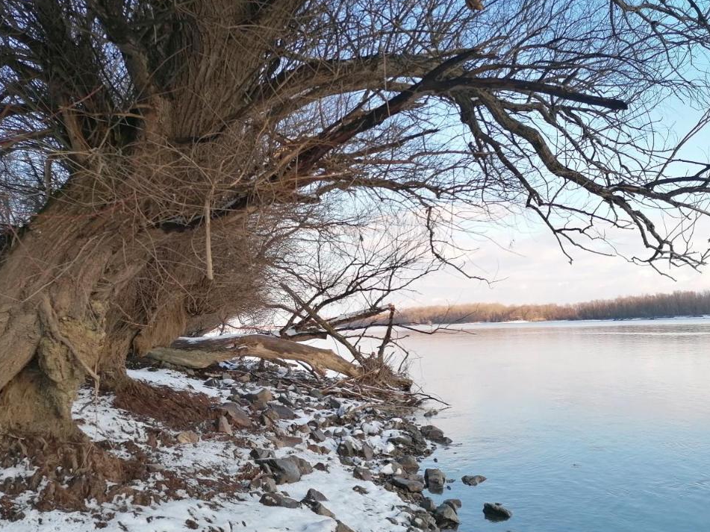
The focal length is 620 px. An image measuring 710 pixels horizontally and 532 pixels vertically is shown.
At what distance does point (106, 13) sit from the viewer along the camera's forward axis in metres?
3.91

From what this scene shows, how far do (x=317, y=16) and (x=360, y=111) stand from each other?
79 centimetres

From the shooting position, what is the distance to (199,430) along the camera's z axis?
18.3ft

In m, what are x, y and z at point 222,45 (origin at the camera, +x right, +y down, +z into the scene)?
(-0.99, -1.64, 4.56)

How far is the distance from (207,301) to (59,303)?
3612 millimetres

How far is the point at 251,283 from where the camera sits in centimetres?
839

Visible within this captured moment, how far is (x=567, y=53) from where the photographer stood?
4.94 m

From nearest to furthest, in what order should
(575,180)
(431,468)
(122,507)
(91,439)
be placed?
(122,507) < (91,439) < (575,180) < (431,468)

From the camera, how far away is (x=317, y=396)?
870 cm

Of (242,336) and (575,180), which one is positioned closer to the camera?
(575,180)

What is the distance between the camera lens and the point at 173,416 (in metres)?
5.75

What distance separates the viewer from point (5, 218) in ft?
14.8

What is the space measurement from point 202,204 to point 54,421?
73.7 inches

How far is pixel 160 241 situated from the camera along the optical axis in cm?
487

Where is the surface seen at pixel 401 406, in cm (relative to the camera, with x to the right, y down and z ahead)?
(71, 217, 956)

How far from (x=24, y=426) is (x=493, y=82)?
4017 millimetres

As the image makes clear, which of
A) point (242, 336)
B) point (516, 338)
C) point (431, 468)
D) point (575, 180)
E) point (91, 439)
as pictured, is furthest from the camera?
point (516, 338)

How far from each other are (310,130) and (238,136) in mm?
756

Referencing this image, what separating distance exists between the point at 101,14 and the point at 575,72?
309 centimetres

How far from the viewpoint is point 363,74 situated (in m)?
4.76

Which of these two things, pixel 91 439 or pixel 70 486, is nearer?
pixel 70 486

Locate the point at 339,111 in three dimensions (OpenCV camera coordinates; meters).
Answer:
(-0.16, -1.53, 6.10)

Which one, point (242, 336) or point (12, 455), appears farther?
point (242, 336)
